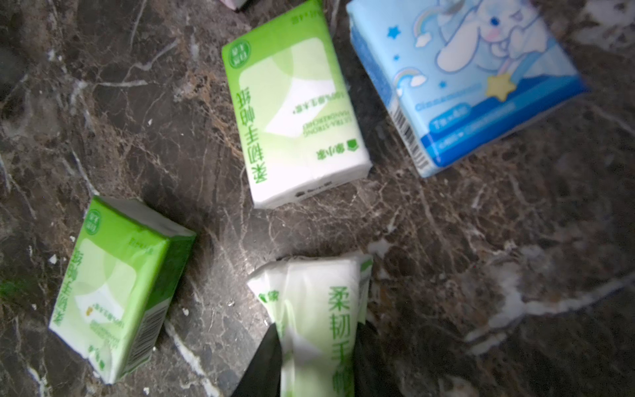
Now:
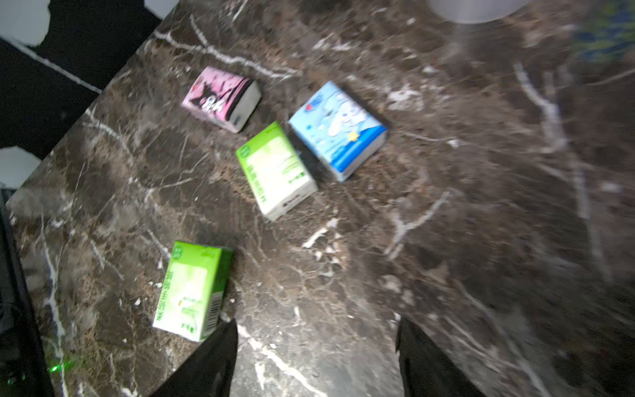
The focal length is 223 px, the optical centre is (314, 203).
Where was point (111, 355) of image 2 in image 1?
[17, 318]
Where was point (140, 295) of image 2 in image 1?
[56, 251]
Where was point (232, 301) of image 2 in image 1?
[186, 312]
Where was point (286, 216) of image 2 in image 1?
[297, 206]
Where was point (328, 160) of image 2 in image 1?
[422, 129]
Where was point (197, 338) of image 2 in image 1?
[112, 379]
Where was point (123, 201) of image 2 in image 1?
[40, 90]
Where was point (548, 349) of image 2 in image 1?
out of view
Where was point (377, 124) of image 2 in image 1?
[569, 72]
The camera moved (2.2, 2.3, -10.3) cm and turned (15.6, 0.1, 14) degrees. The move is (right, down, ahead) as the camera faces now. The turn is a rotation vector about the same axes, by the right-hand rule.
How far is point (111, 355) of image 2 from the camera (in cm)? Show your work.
In image 1: (17, 318)
Lens distortion: small, but non-square pixels can throw off triangulation
Estimated depth ≈ 23.5 cm
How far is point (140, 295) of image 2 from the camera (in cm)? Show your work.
In image 1: (56, 251)
Lens distortion: small
Corrected for the turn = (56, 251) rotated by (-15.6, -0.1, -14) degrees = (46, 394)
Shift in y = 394 - 295 = 99 px
Pixels from centre = 394 - 203 = 191 px
Depth = (focal length * move down - pixels from centre * move ahead) / shift = (223 * 2.3 - 191 * (-10.3)) / 99 = (512.9 - (-1967.3)) / 99 = 2480.2 / 99 = 25.1 cm
